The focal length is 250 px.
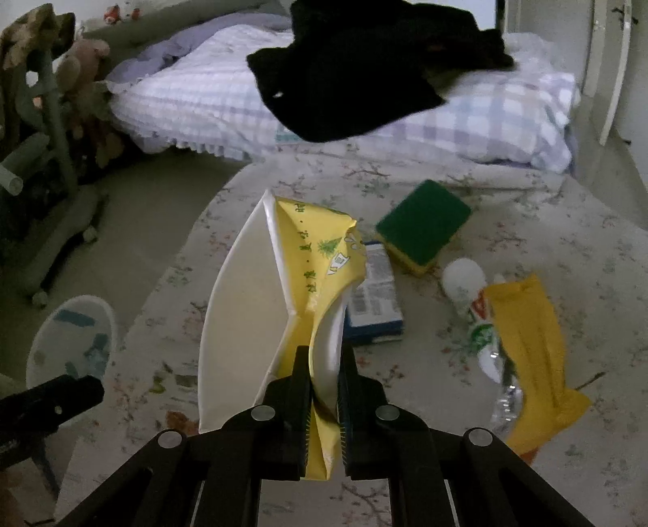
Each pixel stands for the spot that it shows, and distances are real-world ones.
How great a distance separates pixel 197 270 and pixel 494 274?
0.939 feet

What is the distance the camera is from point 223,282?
0.126m

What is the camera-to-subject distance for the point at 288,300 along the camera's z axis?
122mm

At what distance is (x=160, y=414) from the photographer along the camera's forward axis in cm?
17.9

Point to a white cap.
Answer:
[466,280]

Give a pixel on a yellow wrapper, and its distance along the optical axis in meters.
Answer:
[531,349], 0.126 meters

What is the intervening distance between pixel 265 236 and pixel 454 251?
179mm

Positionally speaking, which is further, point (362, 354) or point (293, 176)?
point (293, 176)

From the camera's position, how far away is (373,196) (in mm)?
268

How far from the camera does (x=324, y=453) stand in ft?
0.304

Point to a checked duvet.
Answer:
[211,101]

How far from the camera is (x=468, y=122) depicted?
218mm

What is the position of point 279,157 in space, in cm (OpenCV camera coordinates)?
(-5.2, -14.1, 31.3)

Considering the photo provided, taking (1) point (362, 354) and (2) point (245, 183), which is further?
(2) point (245, 183)

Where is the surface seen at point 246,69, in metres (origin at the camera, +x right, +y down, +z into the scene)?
(-0.139, -0.373, 0.389)

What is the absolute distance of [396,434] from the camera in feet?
0.203

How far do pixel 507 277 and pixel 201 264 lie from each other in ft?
0.977

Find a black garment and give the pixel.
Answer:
[357, 69]

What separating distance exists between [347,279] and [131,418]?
9.30 inches

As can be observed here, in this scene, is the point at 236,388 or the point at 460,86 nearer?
the point at 236,388

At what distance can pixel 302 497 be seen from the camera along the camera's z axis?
140mm

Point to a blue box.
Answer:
(375, 300)
